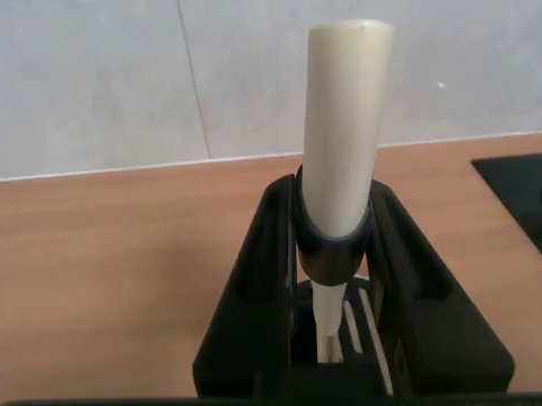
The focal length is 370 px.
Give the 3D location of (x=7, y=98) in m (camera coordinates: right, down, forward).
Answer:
(-0.423, -0.169, 0.637)

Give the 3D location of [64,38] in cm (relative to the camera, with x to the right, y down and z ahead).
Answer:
(-30.4, -24.4, 58.0)

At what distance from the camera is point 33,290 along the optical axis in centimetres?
52.5

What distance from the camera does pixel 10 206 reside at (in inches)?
25.31

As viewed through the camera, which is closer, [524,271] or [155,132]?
[524,271]

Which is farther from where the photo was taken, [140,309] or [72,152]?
[72,152]

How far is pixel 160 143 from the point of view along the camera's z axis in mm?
725

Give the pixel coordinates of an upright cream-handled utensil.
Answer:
(344, 113)

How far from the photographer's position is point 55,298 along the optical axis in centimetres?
51.5

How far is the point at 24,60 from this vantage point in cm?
59.7

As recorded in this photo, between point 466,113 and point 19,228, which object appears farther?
point 466,113

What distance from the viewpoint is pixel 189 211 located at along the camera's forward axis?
2.053ft

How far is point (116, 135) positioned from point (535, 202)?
769 millimetres

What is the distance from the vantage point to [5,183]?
2.246 ft

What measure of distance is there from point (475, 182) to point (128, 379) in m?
0.65

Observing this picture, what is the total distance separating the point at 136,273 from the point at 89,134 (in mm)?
304

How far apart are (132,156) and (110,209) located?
0.465 ft

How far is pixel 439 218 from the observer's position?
606 mm
